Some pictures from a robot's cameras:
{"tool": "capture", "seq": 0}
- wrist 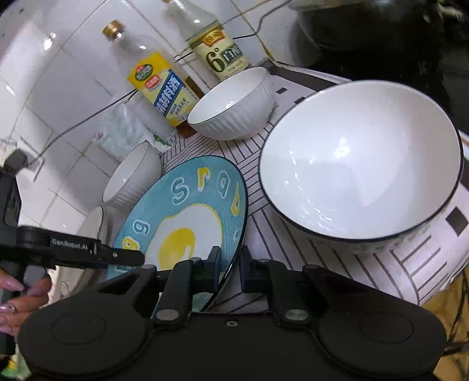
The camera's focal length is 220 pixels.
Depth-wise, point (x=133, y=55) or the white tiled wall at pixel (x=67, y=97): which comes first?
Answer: Point (x=133, y=55)
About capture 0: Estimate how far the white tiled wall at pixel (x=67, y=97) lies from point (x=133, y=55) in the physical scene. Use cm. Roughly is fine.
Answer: 18 centimeters
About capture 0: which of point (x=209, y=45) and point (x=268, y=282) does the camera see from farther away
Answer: Point (x=209, y=45)
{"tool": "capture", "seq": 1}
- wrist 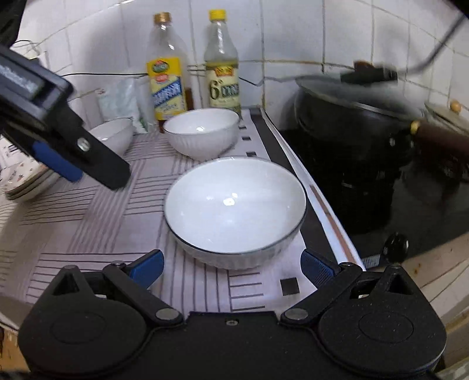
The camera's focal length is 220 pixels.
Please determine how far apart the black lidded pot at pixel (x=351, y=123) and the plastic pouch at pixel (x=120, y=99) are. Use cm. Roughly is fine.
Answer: 43 centimeters
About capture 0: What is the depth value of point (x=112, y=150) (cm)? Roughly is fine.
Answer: 36 centimeters
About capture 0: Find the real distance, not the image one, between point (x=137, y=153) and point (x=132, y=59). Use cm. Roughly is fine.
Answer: 16 centimeters
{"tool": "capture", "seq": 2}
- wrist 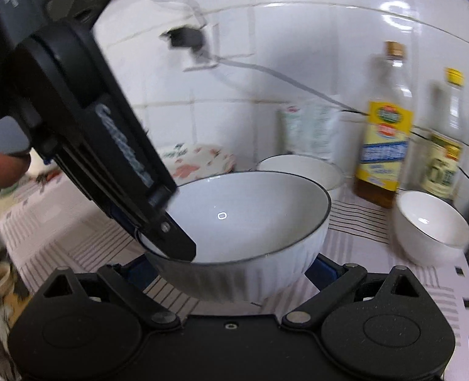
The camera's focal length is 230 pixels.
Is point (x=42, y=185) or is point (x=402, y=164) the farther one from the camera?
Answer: Point (x=42, y=185)
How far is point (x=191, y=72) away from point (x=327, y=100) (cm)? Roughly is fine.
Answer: 28 centimeters
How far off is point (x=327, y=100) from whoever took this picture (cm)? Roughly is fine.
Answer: 34 centimeters
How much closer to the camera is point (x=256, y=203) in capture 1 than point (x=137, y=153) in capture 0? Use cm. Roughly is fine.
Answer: 12 centimeters
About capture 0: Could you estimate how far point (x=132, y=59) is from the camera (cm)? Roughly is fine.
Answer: 26 centimeters
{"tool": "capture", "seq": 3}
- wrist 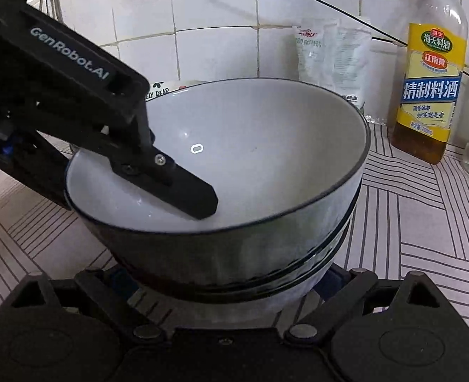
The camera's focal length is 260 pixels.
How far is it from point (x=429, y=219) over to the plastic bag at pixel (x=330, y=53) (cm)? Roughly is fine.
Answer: 22 centimeters
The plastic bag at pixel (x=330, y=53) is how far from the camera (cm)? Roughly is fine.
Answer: 28 centimeters
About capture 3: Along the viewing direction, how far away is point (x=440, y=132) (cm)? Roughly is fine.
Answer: 23 centimeters
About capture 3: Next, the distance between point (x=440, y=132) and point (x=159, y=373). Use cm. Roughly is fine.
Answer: 33 centimeters
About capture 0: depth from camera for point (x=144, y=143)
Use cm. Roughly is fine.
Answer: 32 centimeters
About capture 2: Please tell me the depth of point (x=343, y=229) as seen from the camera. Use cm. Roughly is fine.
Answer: 26 centimeters
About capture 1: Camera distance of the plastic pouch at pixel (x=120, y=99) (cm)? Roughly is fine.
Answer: 38 centimeters
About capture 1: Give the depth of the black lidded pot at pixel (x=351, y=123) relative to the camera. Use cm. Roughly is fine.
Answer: 25 centimeters
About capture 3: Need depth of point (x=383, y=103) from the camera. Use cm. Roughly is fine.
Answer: 32 centimeters
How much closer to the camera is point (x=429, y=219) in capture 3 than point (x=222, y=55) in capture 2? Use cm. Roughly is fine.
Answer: 20 centimeters
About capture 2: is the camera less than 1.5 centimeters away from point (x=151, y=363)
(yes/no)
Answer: No
